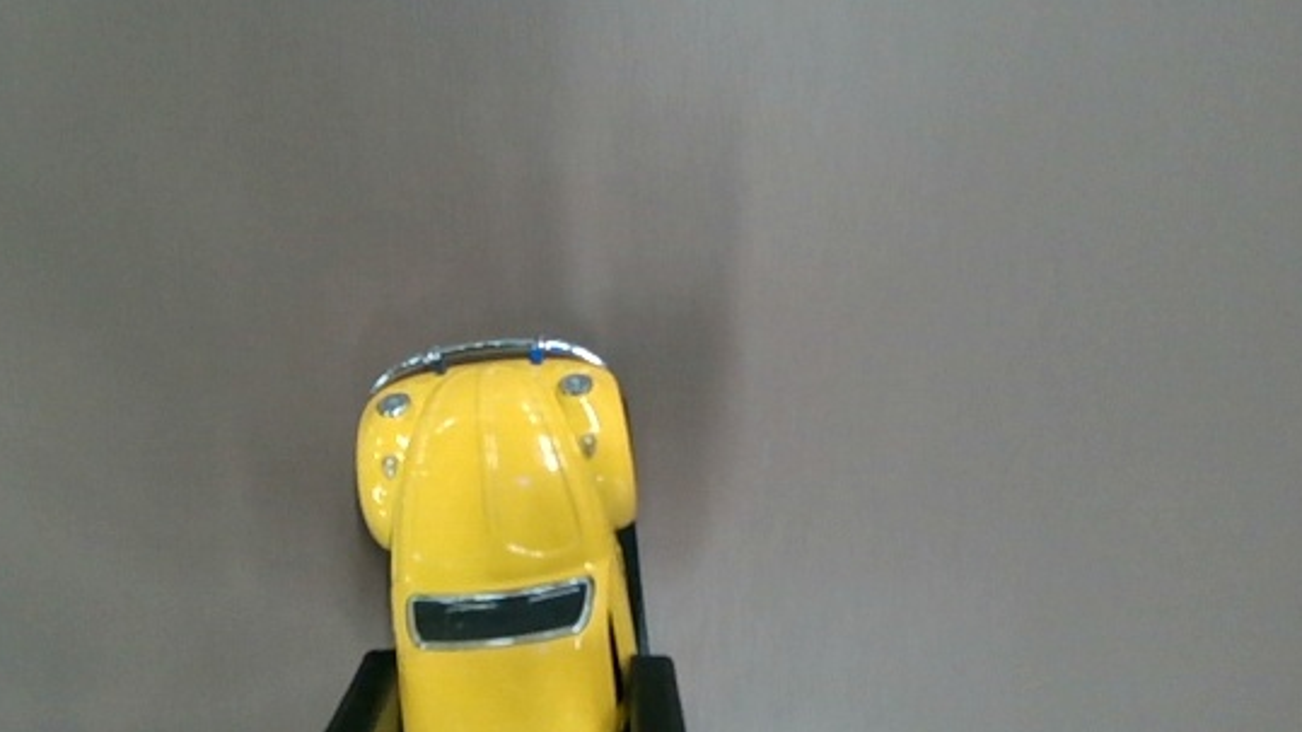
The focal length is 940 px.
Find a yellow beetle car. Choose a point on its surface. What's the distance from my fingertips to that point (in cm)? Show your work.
Where the fingertips would meet: pixel (524, 708), depth: about 16.4 cm
Yellow beetle car: pixel (496, 455), depth: about 14.7 cm
Forward = object depth - fingertip depth = 14.7 - 16.4 = -1.7 cm
Right of the fingertips: about -0.3 cm
Down from the fingertips: about -4.6 cm
Straight-line distance = sqrt(forward^2 + right^2 + down^2) = sqrt((-1.7)^2 + (-0.3)^2 + (-4.6)^2) = 4.9 cm
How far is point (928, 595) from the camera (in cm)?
17.7
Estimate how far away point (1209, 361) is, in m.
0.174
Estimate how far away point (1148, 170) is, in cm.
17.0
